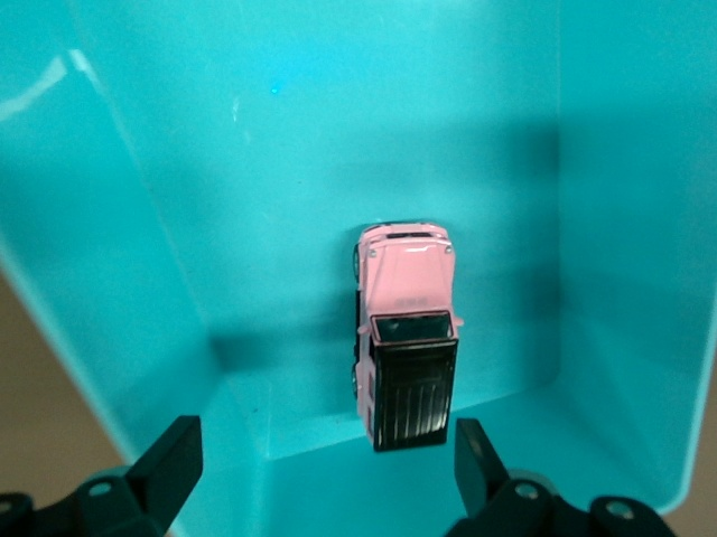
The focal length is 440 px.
**Question:** is pixel [606, 231] closer than 30 cm to the camera
Write 1 for yes and 0 for no.
**Answer:** 1

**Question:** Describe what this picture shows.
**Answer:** A pink toy vehicle with a black roof sits inside a turquoise bin, with two black gripper fingers at the bottom edge of the view.

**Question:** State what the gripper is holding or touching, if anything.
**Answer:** Nothing

**Question:** Note to self: check how much farther pixel [63, 443] is from the camera than pixel [466, 483].
**Answer:** Depth difference is 13.3 cm.

**Question:** Judging from the image, how far is the turquoise bin at [203, 168] from the pink jeep toy at [406, 337]?
**Answer:** Around 13.3 cm.

**Question:** Check which of pixel [562, 469] and the turquoise bin at [203, 168] is farther from the camera.
**Answer:** Pixel [562, 469], I'd say.

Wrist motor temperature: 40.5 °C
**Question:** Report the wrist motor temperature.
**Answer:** 40.5 °C

